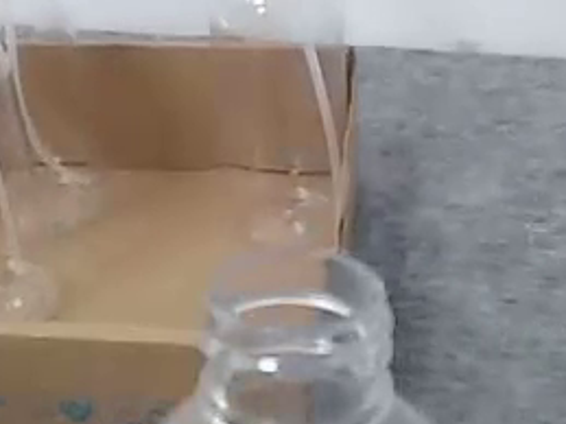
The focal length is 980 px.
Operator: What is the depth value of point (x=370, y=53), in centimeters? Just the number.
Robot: 47.0
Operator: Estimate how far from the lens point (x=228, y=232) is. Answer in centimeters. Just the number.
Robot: 35.3
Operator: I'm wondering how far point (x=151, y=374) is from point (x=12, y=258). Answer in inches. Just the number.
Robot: 4.5
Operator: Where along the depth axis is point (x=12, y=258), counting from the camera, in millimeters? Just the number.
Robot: 333
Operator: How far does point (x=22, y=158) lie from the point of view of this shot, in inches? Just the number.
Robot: 12.9
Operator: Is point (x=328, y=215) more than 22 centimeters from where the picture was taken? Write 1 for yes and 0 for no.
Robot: 1
